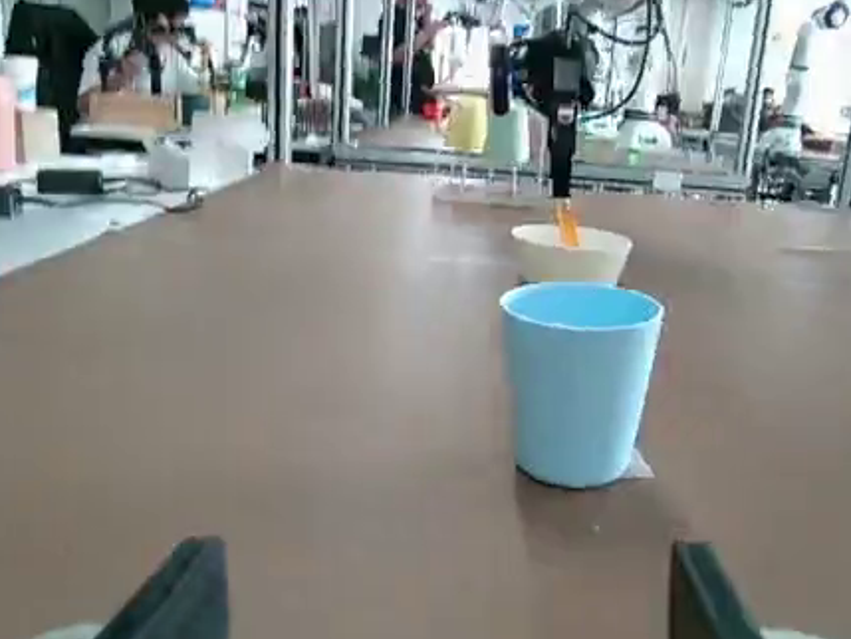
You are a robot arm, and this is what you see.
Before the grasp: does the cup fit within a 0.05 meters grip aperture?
no
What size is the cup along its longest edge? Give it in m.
0.105 meters
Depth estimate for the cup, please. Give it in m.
0.340 meters
